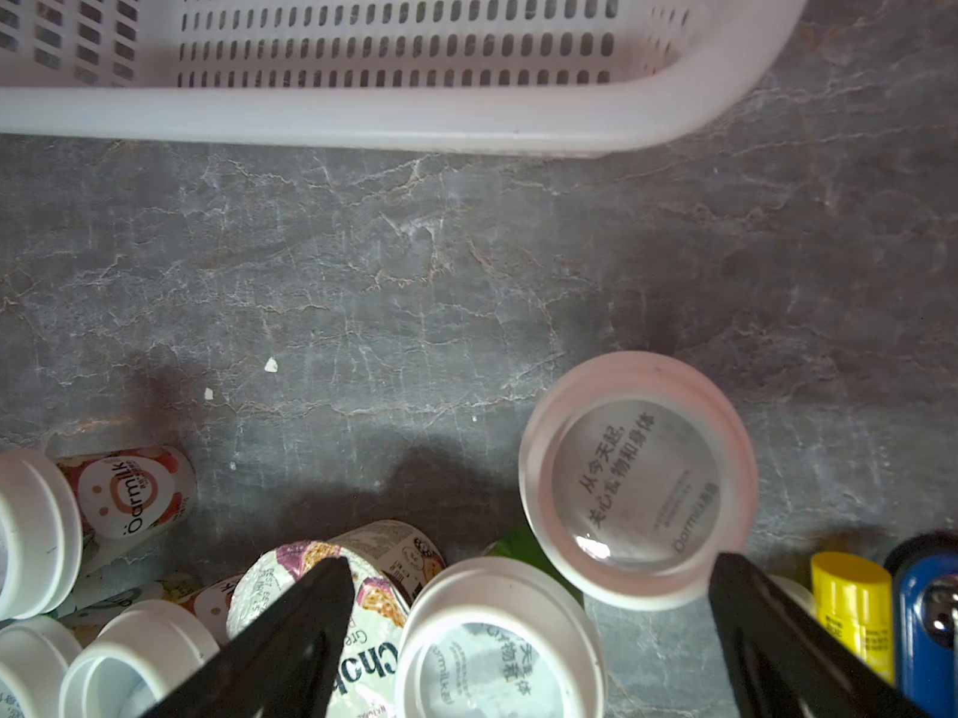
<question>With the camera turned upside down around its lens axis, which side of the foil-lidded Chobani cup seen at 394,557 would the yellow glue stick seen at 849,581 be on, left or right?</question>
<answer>Left</answer>
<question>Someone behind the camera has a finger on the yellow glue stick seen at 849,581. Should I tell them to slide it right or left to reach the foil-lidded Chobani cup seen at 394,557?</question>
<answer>Left</answer>
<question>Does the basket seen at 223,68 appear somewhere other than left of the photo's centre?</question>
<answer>No</answer>
